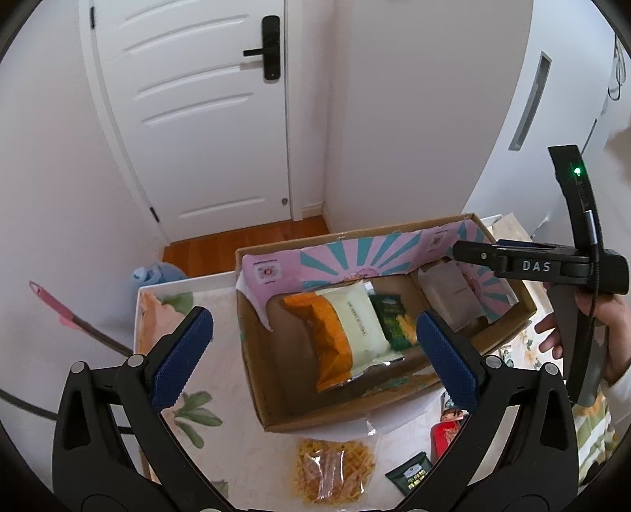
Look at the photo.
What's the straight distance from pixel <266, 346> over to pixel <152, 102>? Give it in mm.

985 mm.

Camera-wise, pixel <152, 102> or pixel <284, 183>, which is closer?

Pixel <152, 102>.

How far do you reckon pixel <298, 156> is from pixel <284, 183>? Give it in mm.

167 mm.

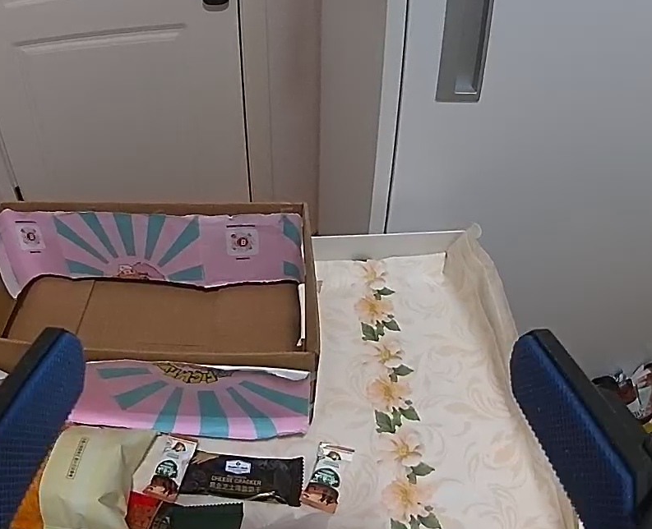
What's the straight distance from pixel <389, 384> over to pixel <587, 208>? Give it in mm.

350 mm.

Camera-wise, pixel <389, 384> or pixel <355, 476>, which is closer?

Pixel <355, 476>.

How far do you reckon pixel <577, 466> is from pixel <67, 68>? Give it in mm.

1369 mm.

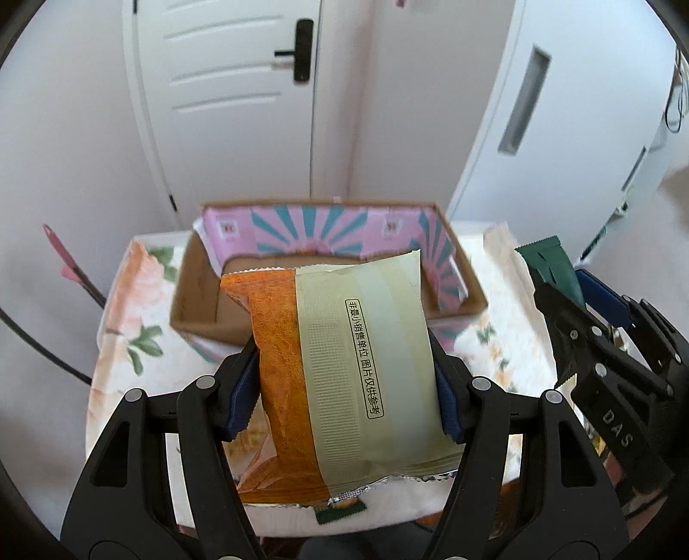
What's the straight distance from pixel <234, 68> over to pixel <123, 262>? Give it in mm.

875 mm.

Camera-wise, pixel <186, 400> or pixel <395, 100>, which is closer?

Pixel <186, 400>.

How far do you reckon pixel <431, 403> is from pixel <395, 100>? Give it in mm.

723 mm.

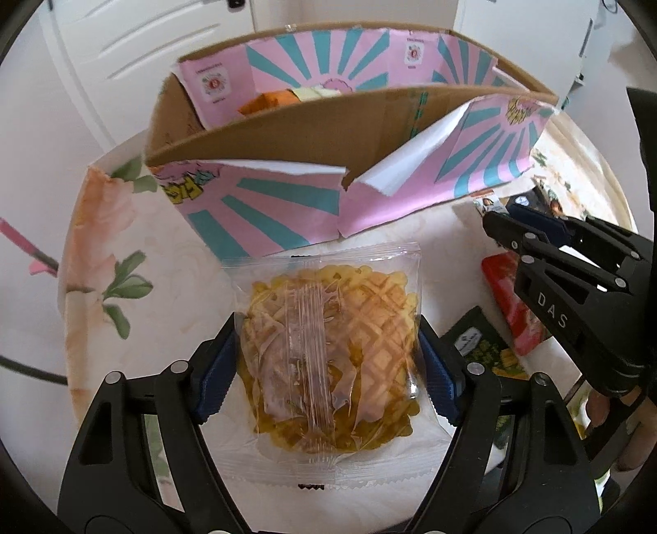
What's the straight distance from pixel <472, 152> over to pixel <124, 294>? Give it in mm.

290 mm.

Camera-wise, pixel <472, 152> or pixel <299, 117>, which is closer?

Pixel <299, 117>.

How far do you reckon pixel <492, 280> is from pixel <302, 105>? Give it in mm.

156 mm.

